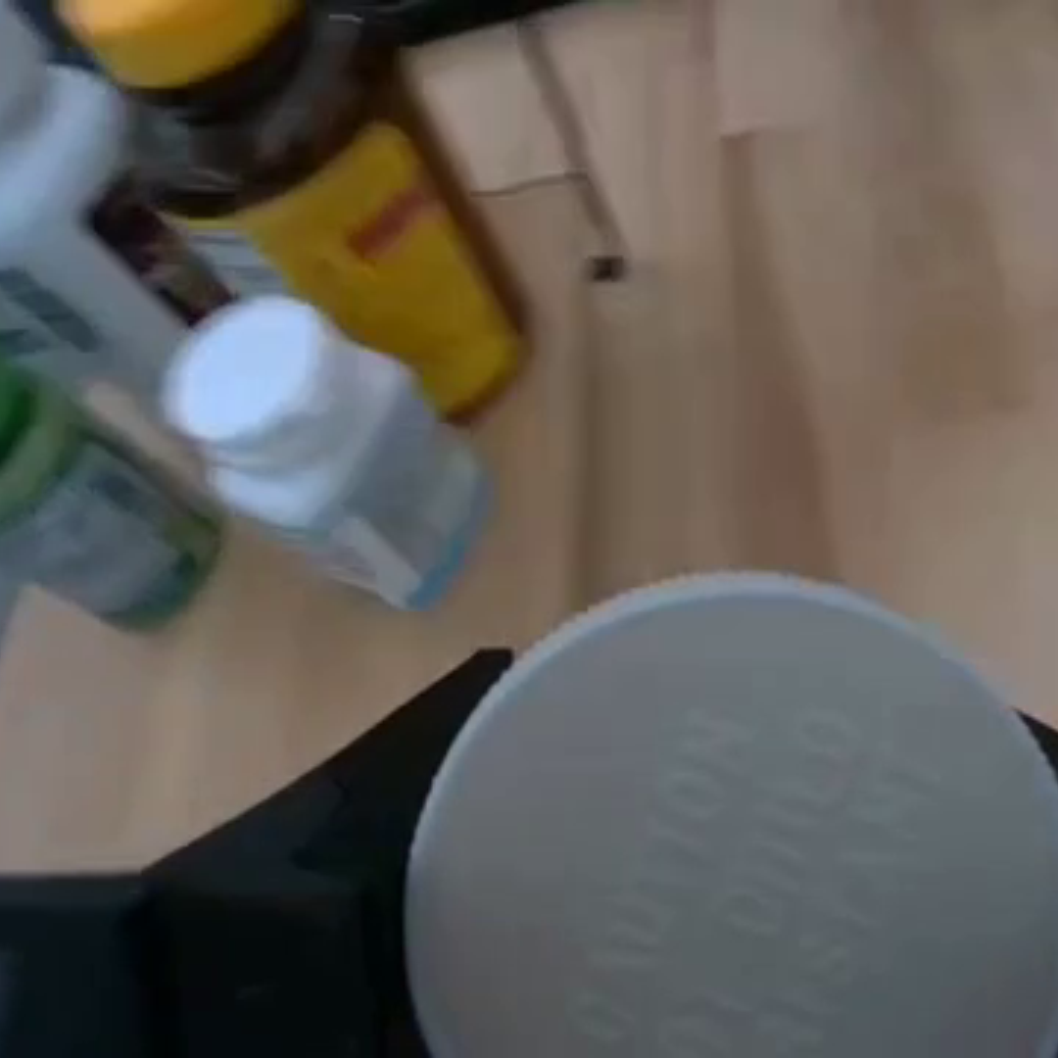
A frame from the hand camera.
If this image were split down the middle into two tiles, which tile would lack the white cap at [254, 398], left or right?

Right.

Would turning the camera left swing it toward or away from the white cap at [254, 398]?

Toward.

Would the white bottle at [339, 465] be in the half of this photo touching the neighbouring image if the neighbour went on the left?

Yes.

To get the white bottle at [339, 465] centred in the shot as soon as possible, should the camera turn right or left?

Left.

